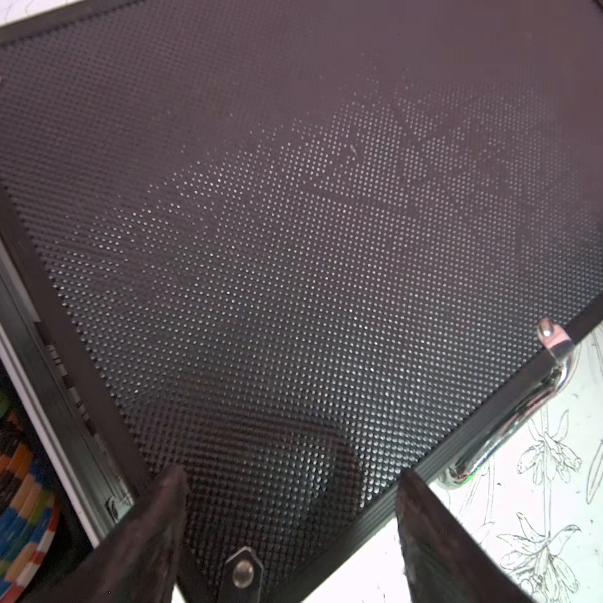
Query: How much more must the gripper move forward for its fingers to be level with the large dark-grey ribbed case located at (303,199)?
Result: 6.2 cm.
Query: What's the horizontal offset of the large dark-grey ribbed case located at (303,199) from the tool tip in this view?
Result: 0.4 cm to the right.
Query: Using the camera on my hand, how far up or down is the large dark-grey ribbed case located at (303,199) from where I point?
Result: 6.2 cm up.
